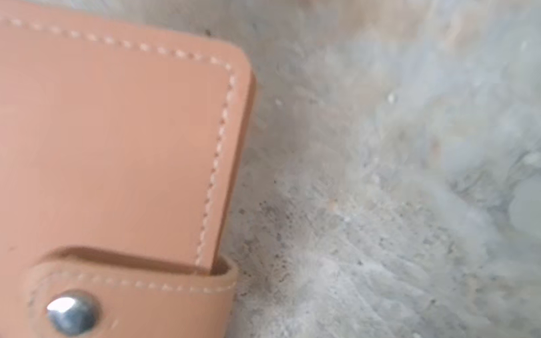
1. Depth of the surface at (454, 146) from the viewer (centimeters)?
11.0 centimeters.
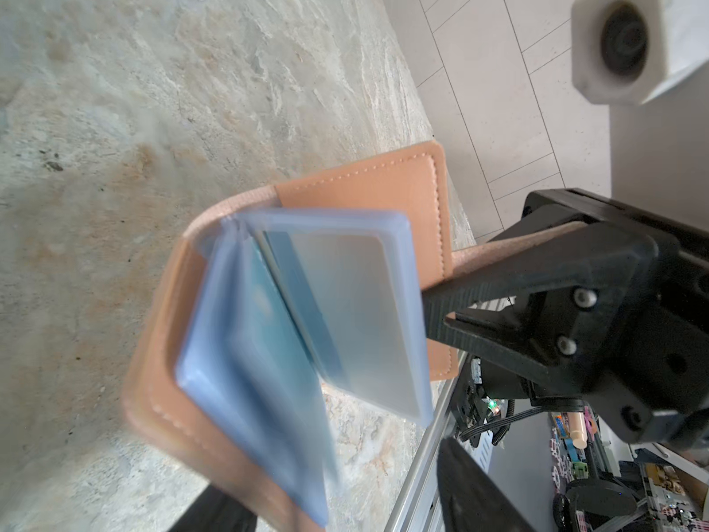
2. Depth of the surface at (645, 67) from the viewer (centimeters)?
9.0 centimeters.
